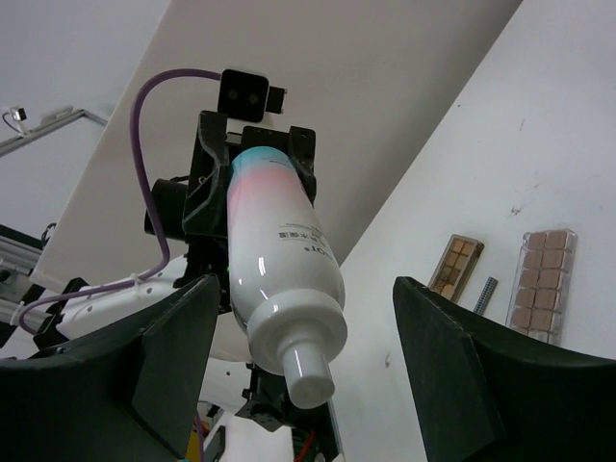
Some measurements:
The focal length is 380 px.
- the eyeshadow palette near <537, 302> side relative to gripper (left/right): right
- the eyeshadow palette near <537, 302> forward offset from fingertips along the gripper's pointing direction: 11 centimetres
